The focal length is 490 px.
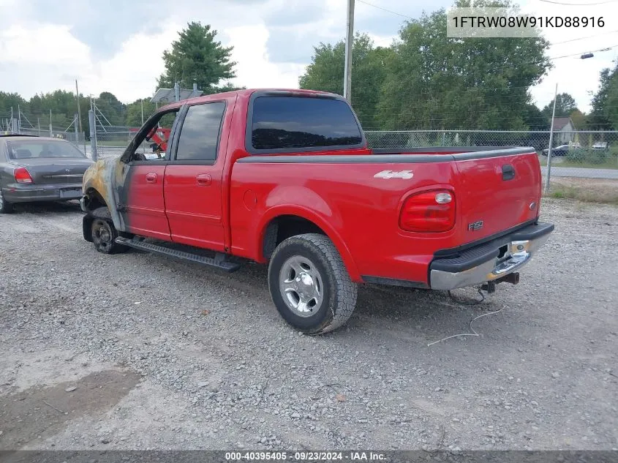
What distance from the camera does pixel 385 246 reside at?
131 inches

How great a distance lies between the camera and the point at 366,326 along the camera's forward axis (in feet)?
13.6

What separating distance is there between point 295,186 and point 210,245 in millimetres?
1339

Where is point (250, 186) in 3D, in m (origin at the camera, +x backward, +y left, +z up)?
(-4.15, 0.49, 0.38)

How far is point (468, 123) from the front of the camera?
37.1 meters

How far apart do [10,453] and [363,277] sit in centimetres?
234

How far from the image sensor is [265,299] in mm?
4840

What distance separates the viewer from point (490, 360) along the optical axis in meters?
3.55

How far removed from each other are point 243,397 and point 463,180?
1966mm

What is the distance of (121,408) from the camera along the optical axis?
9.82ft

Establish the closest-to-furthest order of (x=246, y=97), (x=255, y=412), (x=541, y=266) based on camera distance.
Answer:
(x=255, y=412)
(x=246, y=97)
(x=541, y=266)

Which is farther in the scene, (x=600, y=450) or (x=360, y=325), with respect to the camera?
(x=360, y=325)

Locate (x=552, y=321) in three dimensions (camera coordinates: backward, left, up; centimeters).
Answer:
(-423, -209, -77)

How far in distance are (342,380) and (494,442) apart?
3.36 ft

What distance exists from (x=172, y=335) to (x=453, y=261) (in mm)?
2311

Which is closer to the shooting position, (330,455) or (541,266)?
(330,455)

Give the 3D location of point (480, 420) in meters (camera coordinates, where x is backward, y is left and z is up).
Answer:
(-2.82, -0.98, -1.09)

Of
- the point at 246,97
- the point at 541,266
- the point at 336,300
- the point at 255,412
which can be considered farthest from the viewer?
the point at 541,266

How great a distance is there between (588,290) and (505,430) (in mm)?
2930

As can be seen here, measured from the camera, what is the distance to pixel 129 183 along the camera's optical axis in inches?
221

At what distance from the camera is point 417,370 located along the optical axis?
135 inches

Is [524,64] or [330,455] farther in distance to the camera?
[524,64]

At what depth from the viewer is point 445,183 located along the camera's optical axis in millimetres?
3084
